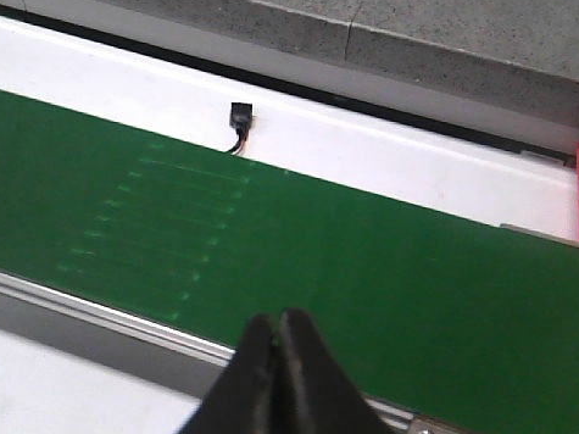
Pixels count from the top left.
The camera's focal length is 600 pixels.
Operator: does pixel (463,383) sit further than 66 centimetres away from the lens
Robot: No.
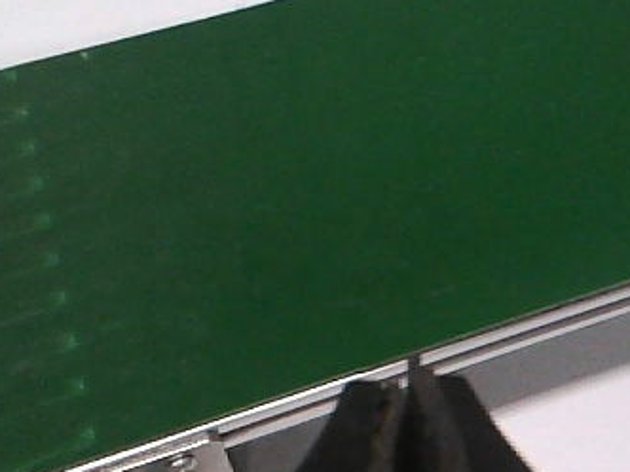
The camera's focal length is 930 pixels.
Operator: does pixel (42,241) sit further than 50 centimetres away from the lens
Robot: No.
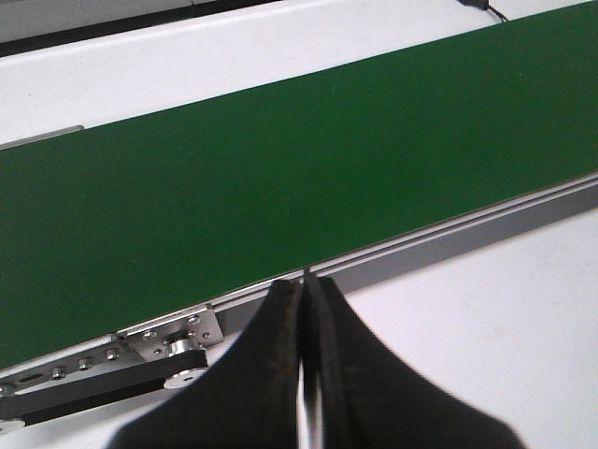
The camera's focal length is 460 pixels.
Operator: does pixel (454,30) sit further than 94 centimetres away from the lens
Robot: No.
